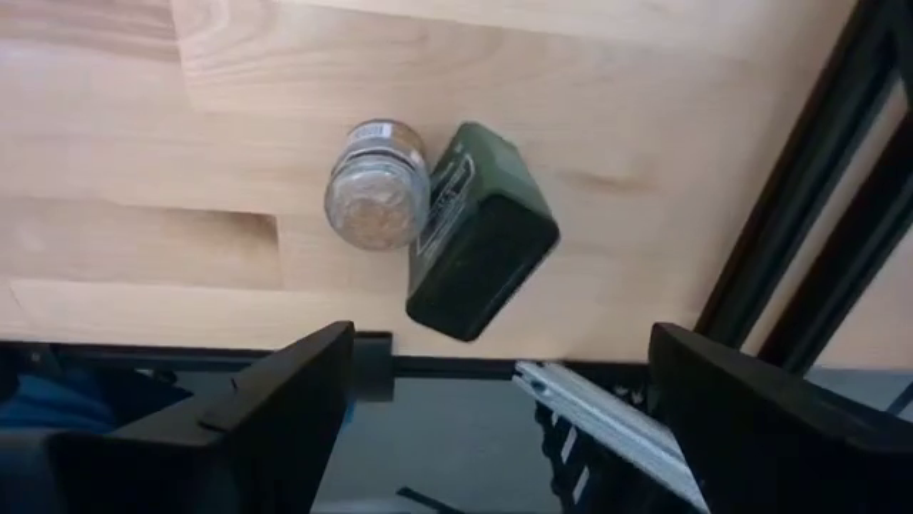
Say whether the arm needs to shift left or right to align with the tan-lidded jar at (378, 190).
Left.
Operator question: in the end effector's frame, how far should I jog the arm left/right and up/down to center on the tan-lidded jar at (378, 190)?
Left 39 mm, up 21 mm.
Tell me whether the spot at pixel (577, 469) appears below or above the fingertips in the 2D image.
Below.
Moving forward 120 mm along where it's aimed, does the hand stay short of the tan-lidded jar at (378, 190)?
Nope.
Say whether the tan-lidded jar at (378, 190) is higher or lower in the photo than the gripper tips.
Higher.
